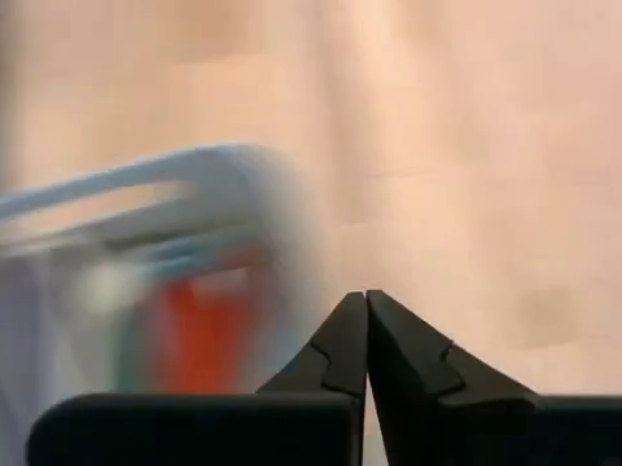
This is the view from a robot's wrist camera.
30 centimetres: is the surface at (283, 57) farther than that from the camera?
No

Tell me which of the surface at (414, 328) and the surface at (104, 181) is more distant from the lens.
The surface at (104, 181)

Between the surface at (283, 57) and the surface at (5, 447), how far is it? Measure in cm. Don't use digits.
Twenty-three centimetres

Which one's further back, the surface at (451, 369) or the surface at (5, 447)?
The surface at (5, 447)

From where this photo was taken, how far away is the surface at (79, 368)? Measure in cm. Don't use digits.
Twenty centimetres

